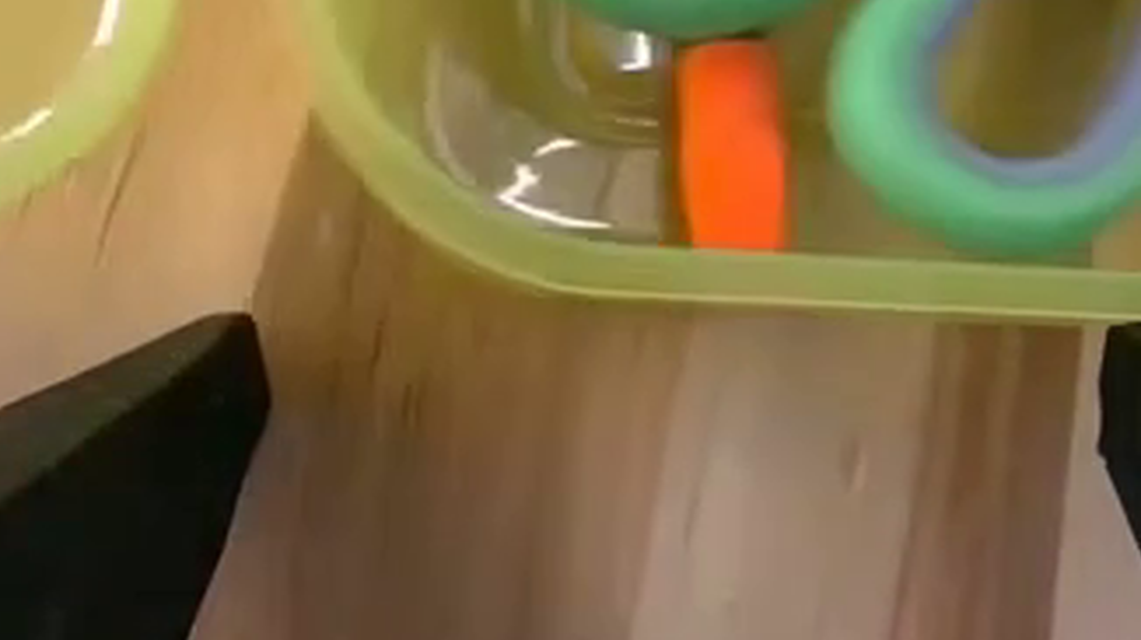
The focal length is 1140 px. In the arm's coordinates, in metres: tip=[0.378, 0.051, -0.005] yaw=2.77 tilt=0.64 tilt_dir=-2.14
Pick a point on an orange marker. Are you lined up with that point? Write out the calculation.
Orange marker: at (729, 120)
Going straight down, the gripper lands at: (678, 388)
Gap right in the image ≈ 0.003 m
Gap up in the image ≈ 0.024 m
Image right, in the arm's axes = (cos(yaw), sin(yaw)) = (cos(2.77), sin(2.77)) = (-0.932, 0.363)
Image up, in the arm's axes = (-sin(yaw), cos(yaw)) = (-0.363, -0.932)
Move = gap right × image right + gap up × image up = 0.003 × (-0.932, 0.363) + 0.024 × (-0.363, -0.932) = (-0.012, -0.021) m
New position = tip + move = (0.378, 0.051) + (-0.012, -0.021) = (0.366, 0.030) m
Length of the move = √((-0.012)² + (-0.021)²) = 0.024 m
Lined up (within 0.02 m)? 0.024 ≥ 0.02, so no
